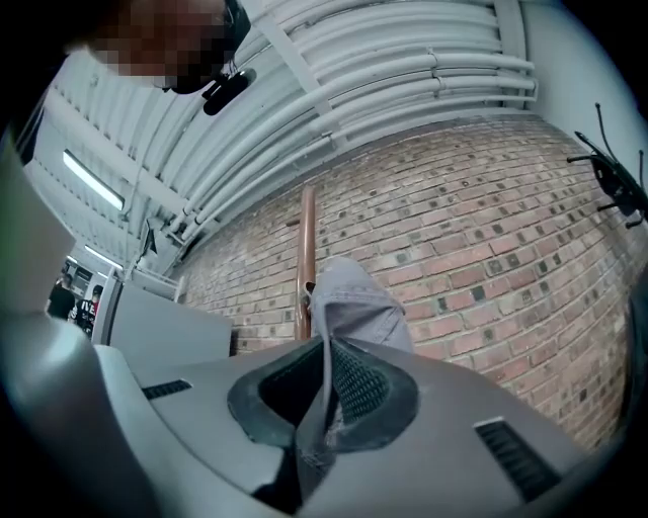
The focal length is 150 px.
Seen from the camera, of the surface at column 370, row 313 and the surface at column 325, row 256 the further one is the surface at column 325, row 256.
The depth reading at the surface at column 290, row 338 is 20.9 inches.
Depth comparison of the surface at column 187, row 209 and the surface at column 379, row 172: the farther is the surface at column 187, row 209.
